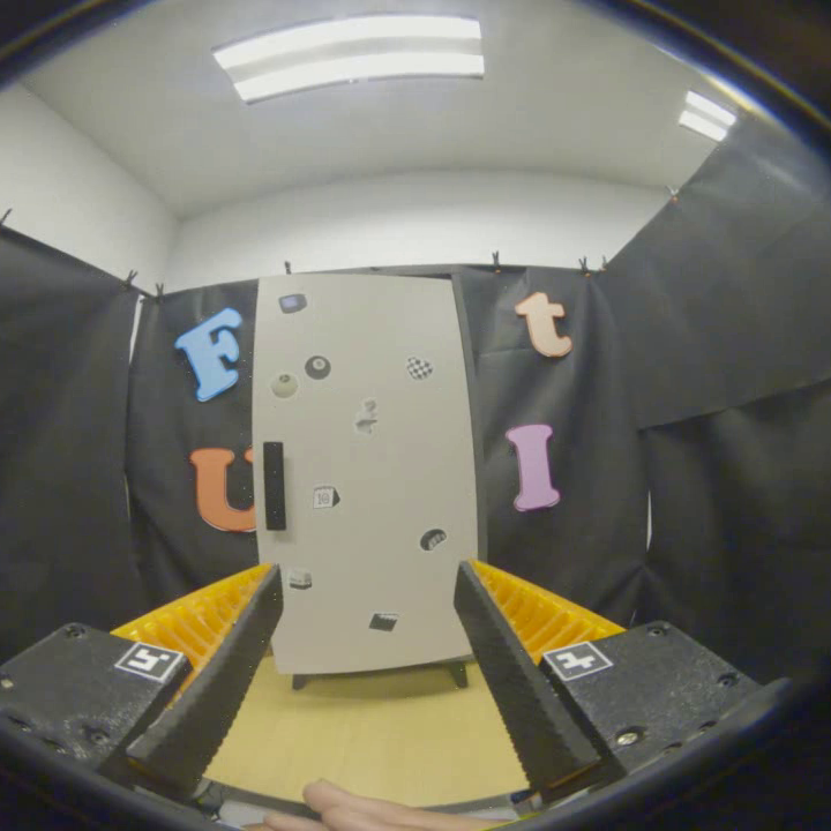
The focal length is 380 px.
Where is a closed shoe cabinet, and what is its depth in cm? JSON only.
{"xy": [366, 461], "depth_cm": 63.0}
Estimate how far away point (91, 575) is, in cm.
100.8
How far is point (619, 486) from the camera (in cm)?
116.4
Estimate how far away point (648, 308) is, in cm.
94.5
